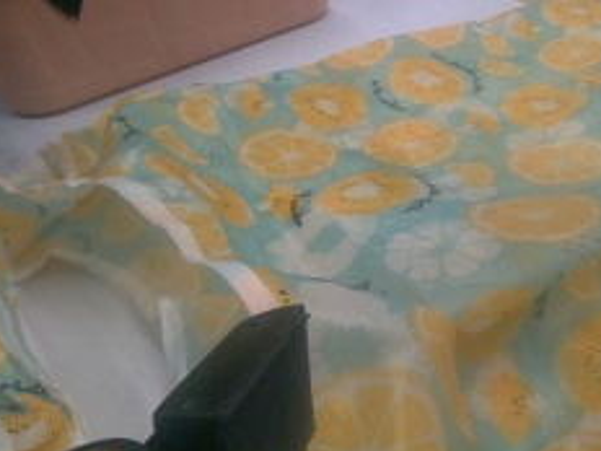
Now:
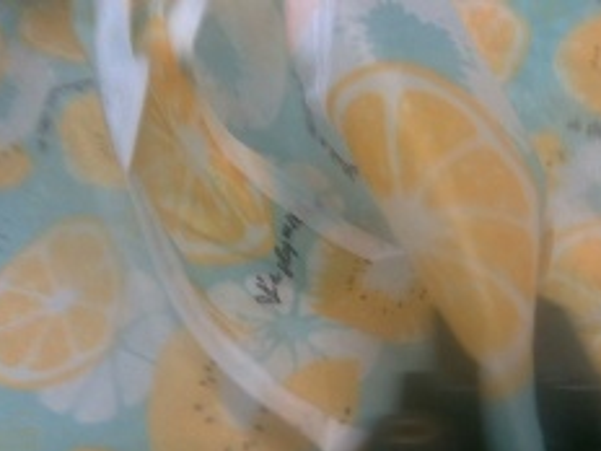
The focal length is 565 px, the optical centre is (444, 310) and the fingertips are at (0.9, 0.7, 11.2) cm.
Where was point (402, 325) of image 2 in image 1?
[436, 332]
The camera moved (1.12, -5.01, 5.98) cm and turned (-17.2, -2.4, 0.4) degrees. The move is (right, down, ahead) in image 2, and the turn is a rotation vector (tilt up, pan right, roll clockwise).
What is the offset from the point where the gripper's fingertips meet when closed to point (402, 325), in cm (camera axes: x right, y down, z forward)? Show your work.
Same point in image 1: (436, 332)
Lens distortion: small
Corrected for the turn = (436, 332) rotated by (17.2, 2.4, -0.4) degrees = (460, 159)
Parallax in y = 159 - 325 = -166 px
Pixels from centre = 159 - 310 = -151 px
Depth = (focal length · move down - pixels from centre · move ahead) / parallax = (565 · (-5.01) - (-151) · 5.98) / (-166) = (-2830.65 - (-902.98)) / (-166) = -1927.67 / (-166) = 11.6 cm
Right of the camera = (x - centre x) · depth / focal length = (402 - 444) · 11.6 / 565 = -0.9 cm
Down from the camera = (y - centre y) · depth / focal length = (325 - 310) · 11.6 / 565 = 0.3 cm
From the fingertips = (right, down, depth) - fingertips = (-0.9, 0.3, 11.6) - (0.9, 0.7, 11.2) = (-1.8, -0.4, 0.4) cm
Between the fingers? yes
